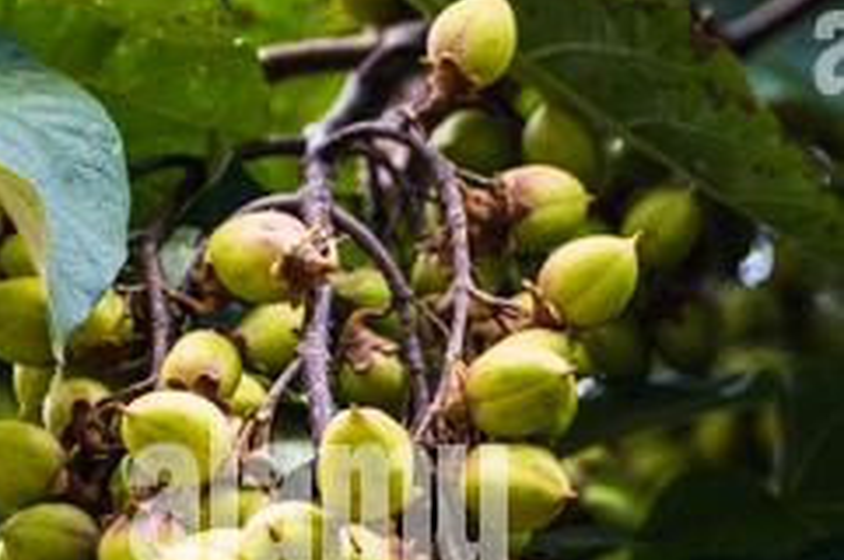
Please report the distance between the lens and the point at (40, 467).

It's about 117.5 cm away.

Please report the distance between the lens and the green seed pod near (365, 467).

It's about 109.2 cm away.

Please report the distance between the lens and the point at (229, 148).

It's about 131.8 cm away.

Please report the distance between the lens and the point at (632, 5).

It's about 134.6 cm away.

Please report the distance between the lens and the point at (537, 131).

It's about 136.4 cm away.

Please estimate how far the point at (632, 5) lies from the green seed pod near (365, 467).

Just about 30.8 cm.

